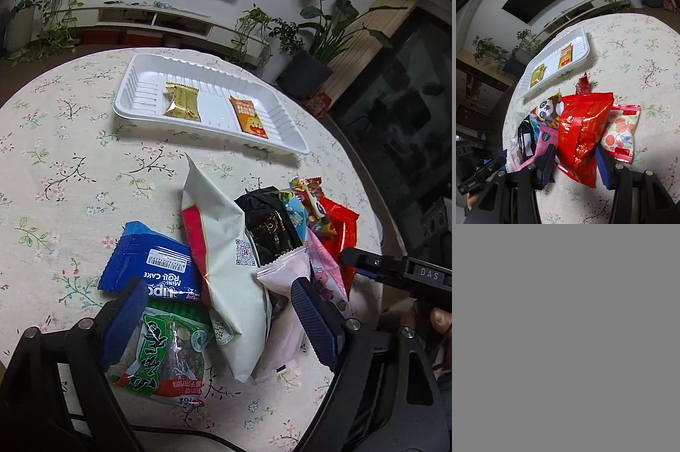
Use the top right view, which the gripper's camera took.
Query: Which would the camera see as farther away: the black packet at 525,138 or point 573,158?
Result: black packet at 525,138
Query: Which sits further from the lens, point 627,133 or the small red wrapper at 582,84?
Result: small red wrapper at 582,84
Query: The big red bag at 584,129 vs the pink packet at 542,146: is the first one nearer the camera? Return a boolean.
Result: True
Query: Can you tell how far the panda packet at 548,110 is from the camera in m? Just the number.
Result: 0.146
